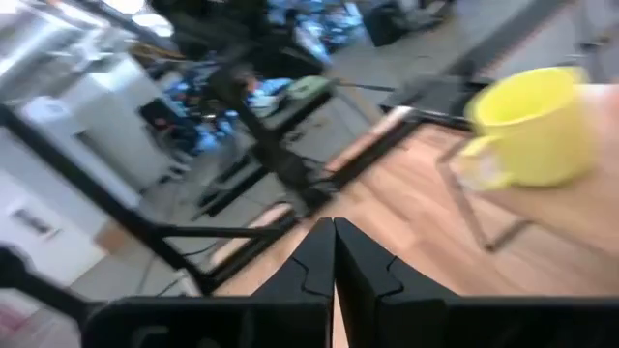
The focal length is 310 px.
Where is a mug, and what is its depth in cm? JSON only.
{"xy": [529, 150], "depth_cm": 28.3}
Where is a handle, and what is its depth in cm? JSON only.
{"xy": [485, 175], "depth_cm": 33.0}
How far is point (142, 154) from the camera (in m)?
5.208
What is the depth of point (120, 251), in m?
4.875
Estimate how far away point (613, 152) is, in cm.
29.5
